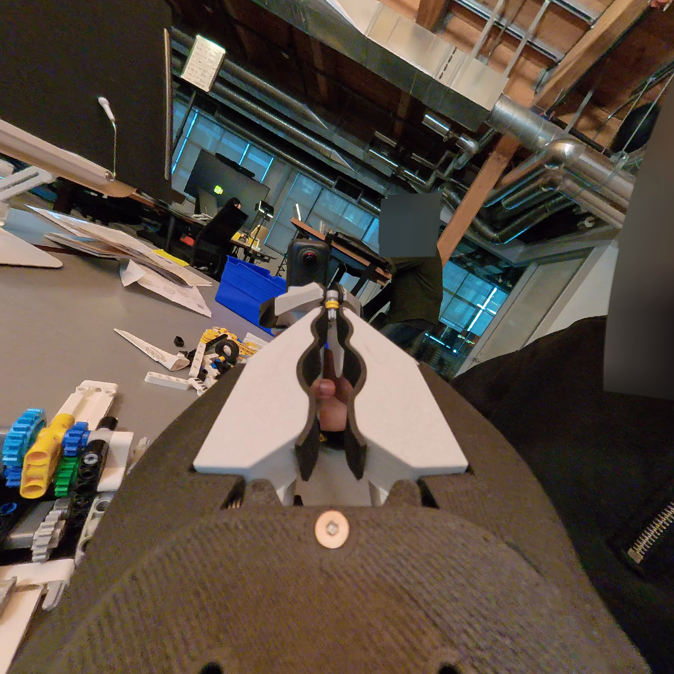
Input: camera to the surface at 164,231 distance pls
I need it in inches.
Output: 102.3 inches
Input: camera to the surface at 383,338 distance pls
I need it in inches.
Output: 4.3 inches
Input: camera to the surface at 286,342 distance pls
I need it in inches.
Output: 4.1 inches
Input: camera to the surface at 122,216 distance pls
I need it in inches.
Output: 94.9 inches
